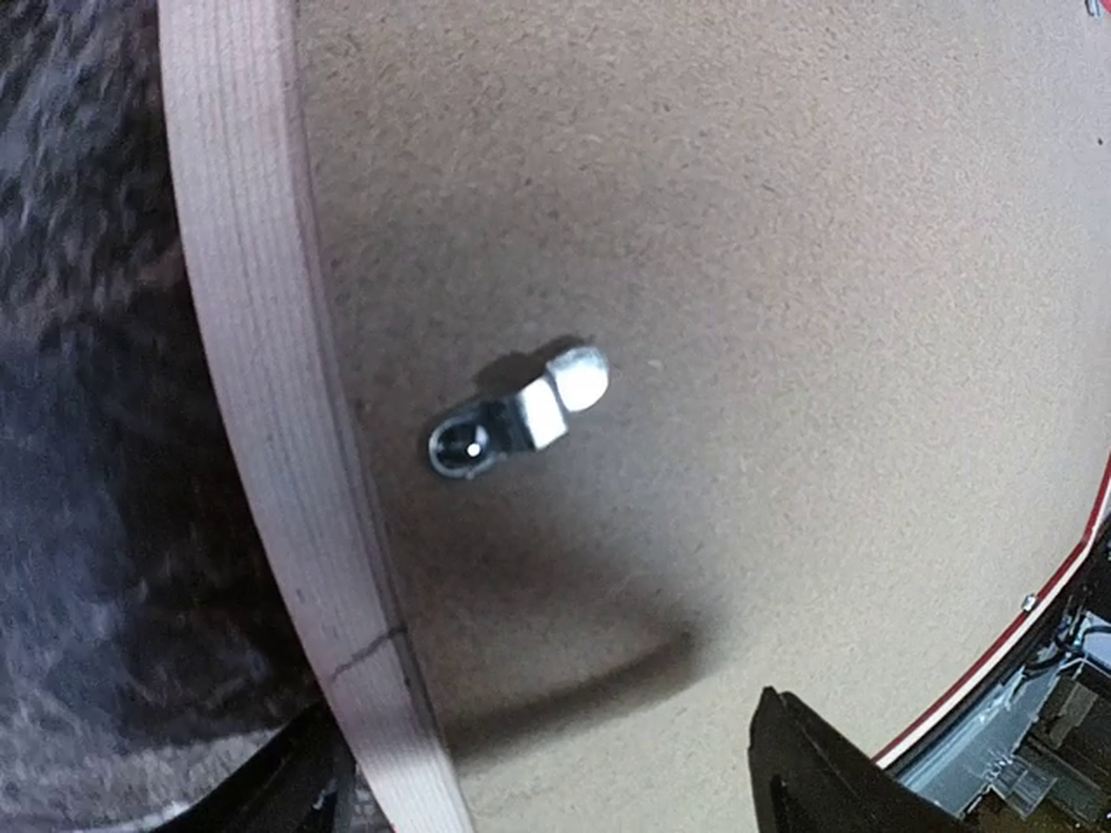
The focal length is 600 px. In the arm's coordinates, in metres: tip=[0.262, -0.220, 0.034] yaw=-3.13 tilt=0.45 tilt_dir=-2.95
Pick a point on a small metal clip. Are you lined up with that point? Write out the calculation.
Small metal clip: pixel (483, 432)
Where the gripper would land: (519, 681)
Gap right in the picture ≈ -0.004 m
Gap up in the picture ≈ 0.051 m
Picture right, in the arm's axes = (cos(yaw), sin(yaw)) = (cos(-3.13), sin(-3.13)) = (-1.000, -0.012)
Picture up, in the arm's axes = (-sin(yaw), cos(yaw)) = (0.012, -1.000)
Move = gap right · picture right + gap up · picture up = -0.004 · (-1.000, -0.012) + 0.051 · (0.012, -1.000) = (0.005, -0.051) m
Goal = tip + move = (0.262, -0.220) + (0.005, -0.051) = (0.267, -0.271) m
Length of the move = √(0.005² + (-0.051)²) = 0.051 m
Lined up (within 0.02 m)? 0.051 ≥ 0.02, so no
